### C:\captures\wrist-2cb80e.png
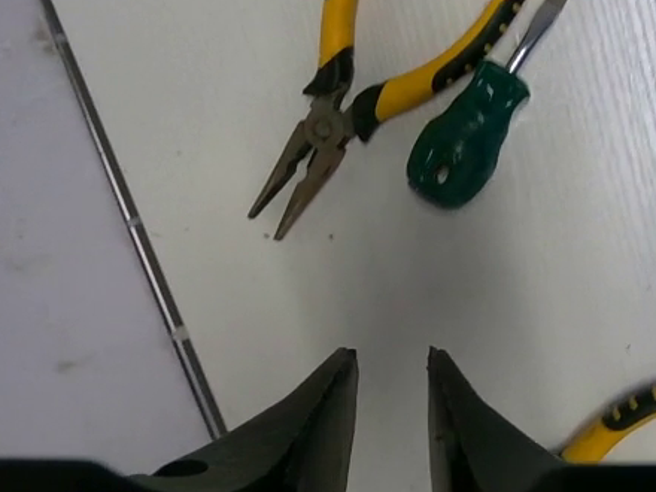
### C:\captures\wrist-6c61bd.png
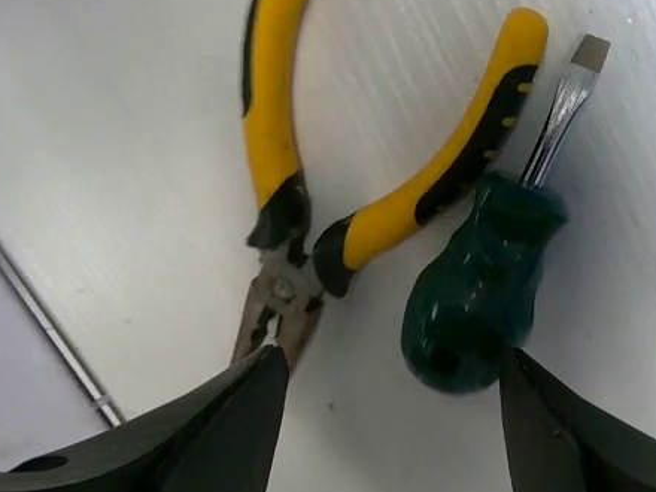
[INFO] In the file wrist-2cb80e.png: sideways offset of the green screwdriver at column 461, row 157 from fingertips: 2.3cm right
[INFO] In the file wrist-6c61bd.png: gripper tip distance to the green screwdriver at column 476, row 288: 2.8cm
